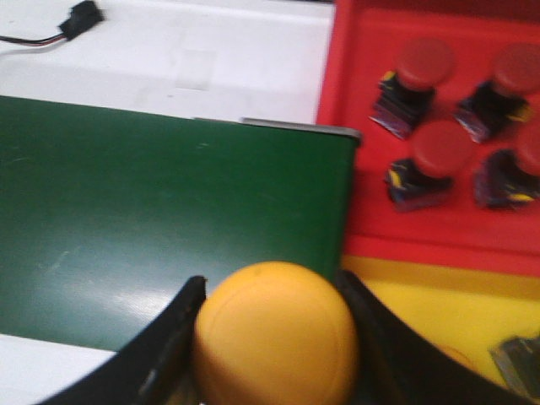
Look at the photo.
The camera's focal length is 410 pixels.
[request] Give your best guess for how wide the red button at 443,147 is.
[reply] Measured across, the red button at 443,147 comes to 3.6 cm.
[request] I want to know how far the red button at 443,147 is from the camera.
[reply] The red button at 443,147 sits 24.8 cm from the camera.
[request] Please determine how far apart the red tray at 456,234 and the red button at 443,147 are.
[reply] The vector from the red tray at 456,234 to the red button at 443,147 has a length of 8.8 cm.
